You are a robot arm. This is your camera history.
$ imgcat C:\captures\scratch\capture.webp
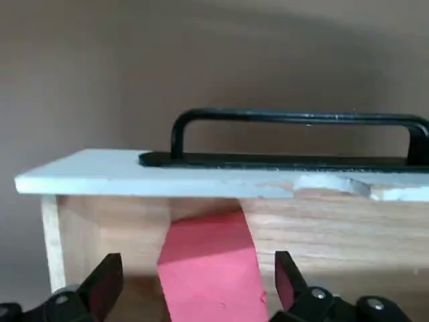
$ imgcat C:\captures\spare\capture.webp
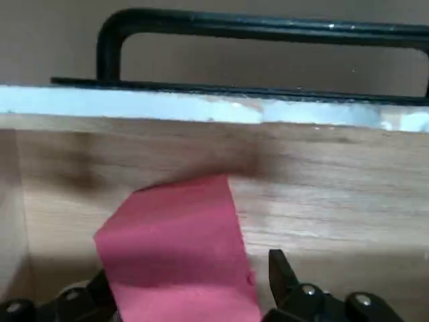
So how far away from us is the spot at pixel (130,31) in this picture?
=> 109 mm
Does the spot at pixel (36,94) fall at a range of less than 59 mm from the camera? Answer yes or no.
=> no
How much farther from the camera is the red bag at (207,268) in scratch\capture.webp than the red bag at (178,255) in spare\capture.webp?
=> 32 mm
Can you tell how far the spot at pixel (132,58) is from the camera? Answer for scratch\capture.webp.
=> 278 mm
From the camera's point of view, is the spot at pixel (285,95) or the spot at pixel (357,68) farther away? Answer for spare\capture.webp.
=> the spot at pixel (357,68)
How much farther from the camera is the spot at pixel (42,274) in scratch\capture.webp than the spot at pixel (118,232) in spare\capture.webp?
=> 238 mm
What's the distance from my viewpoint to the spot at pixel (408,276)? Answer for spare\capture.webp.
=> 180 mm
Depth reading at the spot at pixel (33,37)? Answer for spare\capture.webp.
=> 237 mm
